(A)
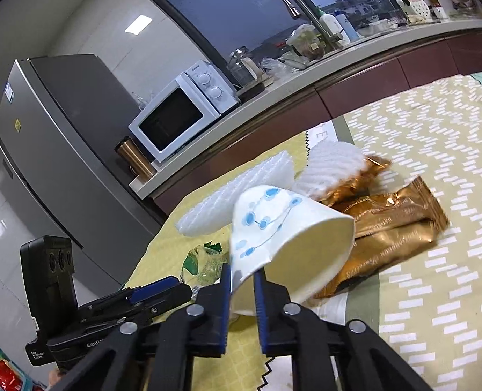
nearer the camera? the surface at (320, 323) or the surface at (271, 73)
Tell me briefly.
It's the surface at (320, 323).
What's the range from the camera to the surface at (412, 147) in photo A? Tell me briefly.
It's roughly 17.6 centimetres from the lens.
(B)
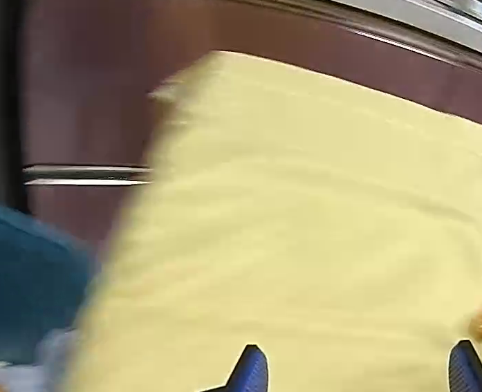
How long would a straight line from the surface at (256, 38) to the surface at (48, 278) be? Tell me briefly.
Roughly 46.6 centimetres in a straight line.
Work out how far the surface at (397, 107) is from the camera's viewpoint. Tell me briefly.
Looks like 39.2 centimetres.
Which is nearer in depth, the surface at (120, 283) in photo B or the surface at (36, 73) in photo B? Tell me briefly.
It looks like the surface at (120, 283) in photo B is nearer.
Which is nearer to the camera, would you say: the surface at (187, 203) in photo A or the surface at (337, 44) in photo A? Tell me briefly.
The surface at (187, 203) in photo A, it seems.
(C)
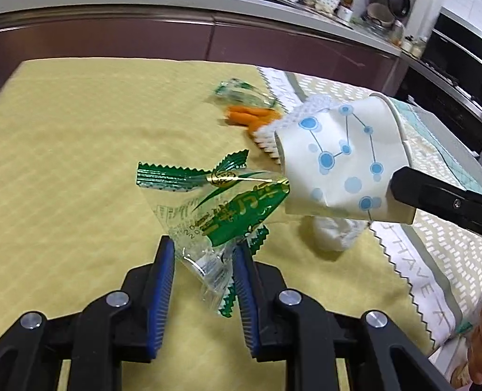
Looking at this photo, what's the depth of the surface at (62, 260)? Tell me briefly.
14.6 centimetres, roughly.
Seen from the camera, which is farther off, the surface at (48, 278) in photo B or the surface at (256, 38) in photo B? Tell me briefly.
The surface at (256, 38) in photo B is the farther one.
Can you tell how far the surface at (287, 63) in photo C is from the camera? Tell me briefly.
92.0 centimetres.
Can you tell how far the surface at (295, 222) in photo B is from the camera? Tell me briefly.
22.4 centimetres from the camera.
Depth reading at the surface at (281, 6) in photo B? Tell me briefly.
About 56.9 centimetres.
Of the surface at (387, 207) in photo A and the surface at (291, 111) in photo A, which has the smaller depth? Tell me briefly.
That's the surface at (387, 207) in photo A.
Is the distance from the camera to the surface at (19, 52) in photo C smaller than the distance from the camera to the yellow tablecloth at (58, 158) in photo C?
No.
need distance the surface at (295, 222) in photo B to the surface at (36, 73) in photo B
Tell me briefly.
Roughly 51.4 centimetres.
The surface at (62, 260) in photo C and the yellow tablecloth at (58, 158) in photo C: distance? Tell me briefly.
Approximately 9.6 centimetres.
